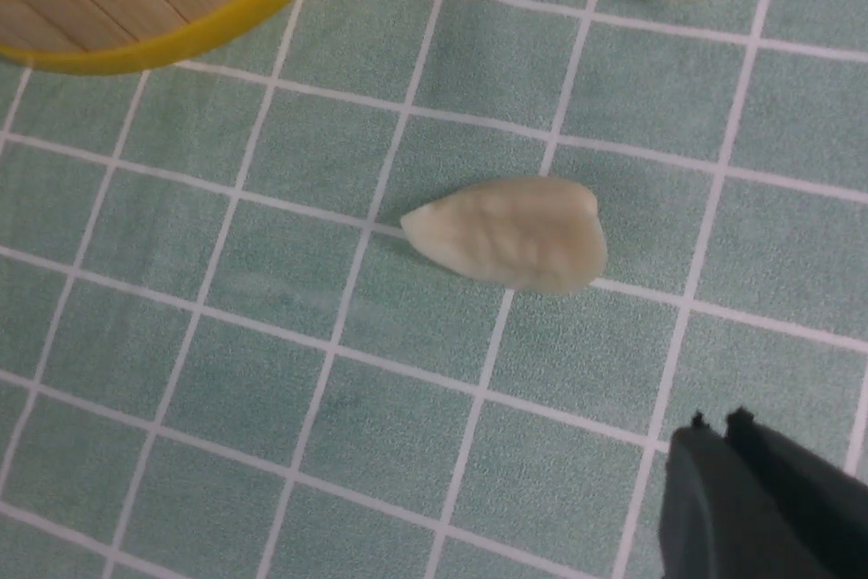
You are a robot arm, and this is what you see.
To pick up the off-white dumpling @ <512, 234>, how wide is it across?
(a) 62 millimetres
(b) 16 millimetres
(c) 123 millimetres
(d) 32 millimetres
-> d
longest dimension the off-white dumpling @ <512, 234>
(a) 57 millimetres
(b) 9 millimetres
(c) 17 millimetres
(d) 31 millimetres
-> a
